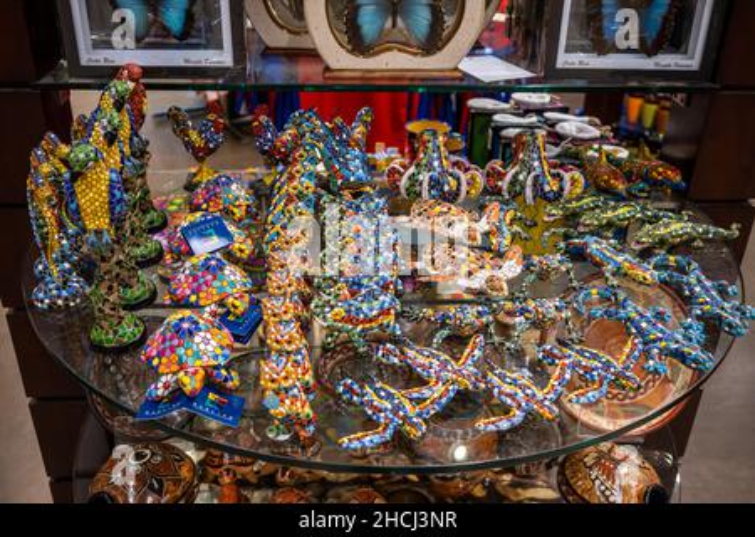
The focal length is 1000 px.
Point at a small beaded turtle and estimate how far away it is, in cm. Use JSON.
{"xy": [188, 356], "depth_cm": 91.5}
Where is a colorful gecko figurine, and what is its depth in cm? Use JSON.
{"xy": [650, 329], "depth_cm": 102.2}
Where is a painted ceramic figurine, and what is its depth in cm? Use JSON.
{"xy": [108, 250], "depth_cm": 100.1}
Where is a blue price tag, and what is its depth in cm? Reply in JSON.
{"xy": [207, 235], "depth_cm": 104.5}
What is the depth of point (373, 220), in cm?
106.1
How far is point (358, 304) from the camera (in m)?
0.989
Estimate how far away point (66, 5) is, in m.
1.046
